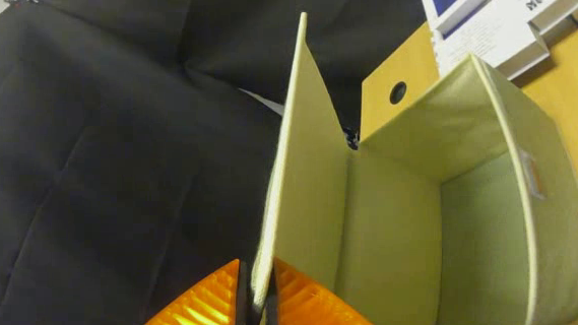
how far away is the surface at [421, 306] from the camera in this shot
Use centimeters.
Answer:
Around 31.9 cm.
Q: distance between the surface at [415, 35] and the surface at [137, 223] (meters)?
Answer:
Around 0.818 m.
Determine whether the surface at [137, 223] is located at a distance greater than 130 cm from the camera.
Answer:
No.
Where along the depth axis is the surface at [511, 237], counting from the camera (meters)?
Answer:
Around 0.288 m.
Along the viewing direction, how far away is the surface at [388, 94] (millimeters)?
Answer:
Around 724 mm.
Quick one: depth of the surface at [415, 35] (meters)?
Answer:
Around 0.664 m.
